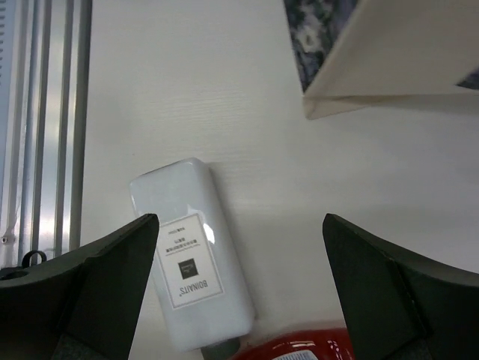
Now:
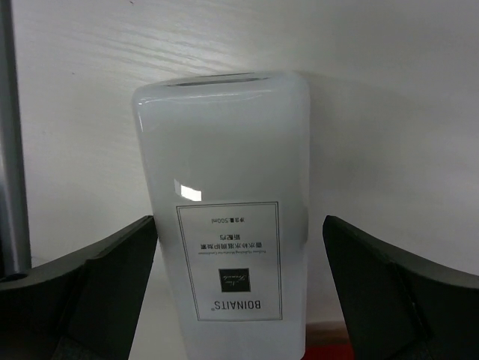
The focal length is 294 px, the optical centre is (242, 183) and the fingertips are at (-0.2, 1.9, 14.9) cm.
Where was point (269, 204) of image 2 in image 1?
[194, 216]
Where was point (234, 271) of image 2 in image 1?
[186, 262]
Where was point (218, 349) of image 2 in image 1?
[190, 329]
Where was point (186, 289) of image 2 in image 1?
[163, 283]
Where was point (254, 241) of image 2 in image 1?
[192, 239]
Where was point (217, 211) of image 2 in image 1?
[170, 226]
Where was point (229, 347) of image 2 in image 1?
[196, 326]
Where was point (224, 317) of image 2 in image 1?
[188, 300]
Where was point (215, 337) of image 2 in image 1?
[186, 320]
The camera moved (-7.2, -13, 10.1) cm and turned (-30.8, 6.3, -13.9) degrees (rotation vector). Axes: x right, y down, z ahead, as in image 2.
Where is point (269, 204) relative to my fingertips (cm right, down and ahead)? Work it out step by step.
In image 1: (194, 216)
Lens distortion: small
Corrected for the turn = (194, 216) rotated by (30.8, -6.3, 13.9) degrees = (166, 30)
Parallax in y = 30 - 204 = -174 px
Pixels from centre = 30 - 183 = -153 px
Depth = (focal length * move down - pixels from centre * move ahead) / parallax = (294 * (-13) - (-153) * 10.1) / (-174) = (-3822 - (-1545.3)) / (-174) = -2276.7 / (-174) = 13.1 cm
Right of the camera = (x - centre x) * depth / focal length = (269 - 242) * 13.1 / 294 = 1.2 cm
Down from the camera = (y - centre y) * depth / focal length = (204 - 183) * 13.1 / 294 = 0.9 cm
Offset = (right, down, depth) - fingertips = (1.2, 0.9, 13.1) - (-0.2, 1.9, 14.9) = (1.4, -1.0, -1.8) cm
Is that point where the fingertips would close? no
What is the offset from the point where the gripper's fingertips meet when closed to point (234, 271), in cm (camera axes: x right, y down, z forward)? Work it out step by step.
In image 1: (186, 262)
Lens distortion: small
Corrected for the turn = (186, 262) rotated by (30.8, -6.3, 13.9) degrees = (152, 80)
Parallax in y = 80 - 271 = -191 px
Pixels from centre = 80 - 183 = -103 px
Depth = (focal length * move down - pixels from centre * move ahead) / parallax = (294 * (-13) - (-103) * 10.1) / (-191) = (-3822 - (-1040.3)) / (-191) = -2781.7 / (-191) = 14.6 cm
Right of the camera = (x - centre x) * depth / focal length = (234 - 242) * 14.6 / 294 = -0.4 cm
Down from the camera = (y - centre y) * depth / focal length = (271 - 183) * 14.6 / 294 = 4.4 cm
Offset = (right, down, depth) - fingertips = (-0.4, 4.4, 14.6) - (-0.2, 1.9, 14.9) = (-0.2, 2.5, -0.3) cm
Is that point where the fingertips would close? maybe
